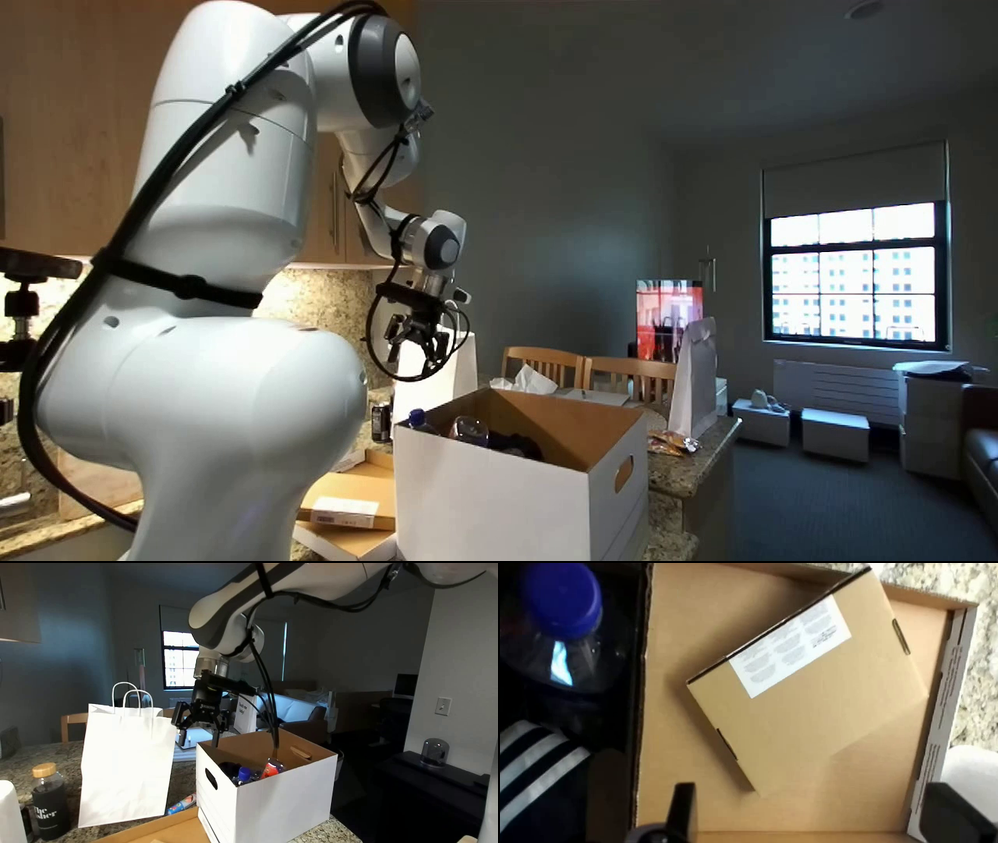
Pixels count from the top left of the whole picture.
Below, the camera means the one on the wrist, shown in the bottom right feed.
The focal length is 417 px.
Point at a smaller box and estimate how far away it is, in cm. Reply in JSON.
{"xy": [822, 695], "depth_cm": 46.8}
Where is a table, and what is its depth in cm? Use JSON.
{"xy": [987, 717], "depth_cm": 61.0}
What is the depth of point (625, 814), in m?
0.267
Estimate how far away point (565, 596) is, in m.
0.170
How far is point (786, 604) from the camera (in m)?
0.480
